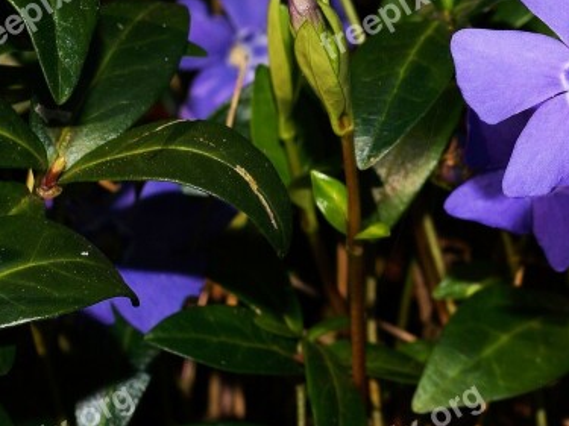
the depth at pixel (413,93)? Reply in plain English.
It's about 25.1cm away.
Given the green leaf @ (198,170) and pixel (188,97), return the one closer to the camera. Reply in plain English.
The green leaf @ (198,170) is in front.
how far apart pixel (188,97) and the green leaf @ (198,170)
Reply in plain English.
Close to 7.3cm.
